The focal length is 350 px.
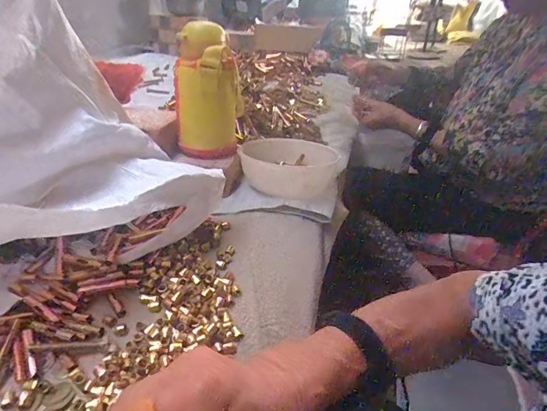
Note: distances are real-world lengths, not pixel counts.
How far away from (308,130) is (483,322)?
56.4cm

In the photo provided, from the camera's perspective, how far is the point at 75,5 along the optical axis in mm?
1171

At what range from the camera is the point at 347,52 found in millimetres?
1116

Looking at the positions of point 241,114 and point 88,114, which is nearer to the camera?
point 88,114

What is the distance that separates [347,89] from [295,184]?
63.6 centimetres

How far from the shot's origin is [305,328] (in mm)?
362

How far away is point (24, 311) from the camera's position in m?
0.336

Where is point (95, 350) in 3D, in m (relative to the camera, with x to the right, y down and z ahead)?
(-0.164, 0.133, 0.321)

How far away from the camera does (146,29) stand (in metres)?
1.229

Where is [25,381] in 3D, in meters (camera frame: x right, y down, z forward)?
(-0.207, 0.147, 0.291)

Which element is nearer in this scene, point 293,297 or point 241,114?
point 293,297

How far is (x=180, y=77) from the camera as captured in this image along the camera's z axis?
1.601ft

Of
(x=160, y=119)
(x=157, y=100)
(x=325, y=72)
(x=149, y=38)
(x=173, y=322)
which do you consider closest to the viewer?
(x=173, y=322)

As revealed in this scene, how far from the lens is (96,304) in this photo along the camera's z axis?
0.359 m

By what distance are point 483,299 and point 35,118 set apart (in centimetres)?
44.4

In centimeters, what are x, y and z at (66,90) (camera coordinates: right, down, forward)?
(-22.4, -12.4, 37.6)

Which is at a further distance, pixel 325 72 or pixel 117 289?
pixel 325 72

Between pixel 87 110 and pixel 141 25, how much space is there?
1.017m

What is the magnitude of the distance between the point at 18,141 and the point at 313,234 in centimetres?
35.3

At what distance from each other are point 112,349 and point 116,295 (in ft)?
0.212

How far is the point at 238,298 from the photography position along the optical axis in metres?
0.378

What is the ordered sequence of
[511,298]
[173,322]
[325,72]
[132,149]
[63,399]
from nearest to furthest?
[511,298], [63,399], [173,322], [132,149], [325,72]

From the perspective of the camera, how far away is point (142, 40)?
4.131 ft
